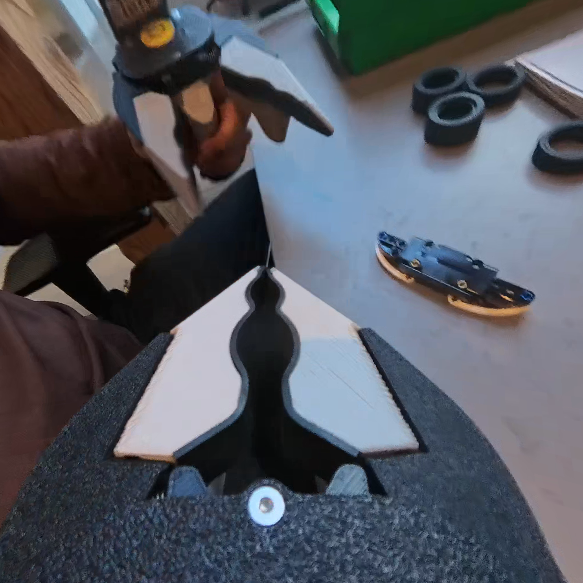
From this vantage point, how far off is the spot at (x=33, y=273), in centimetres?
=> Roughly 39.9 cm.
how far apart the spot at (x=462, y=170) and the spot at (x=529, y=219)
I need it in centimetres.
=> About 6.7 cm, straight-line.
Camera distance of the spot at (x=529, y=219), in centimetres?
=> It's about 23.7 cm away.
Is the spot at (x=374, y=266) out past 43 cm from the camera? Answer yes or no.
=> No.
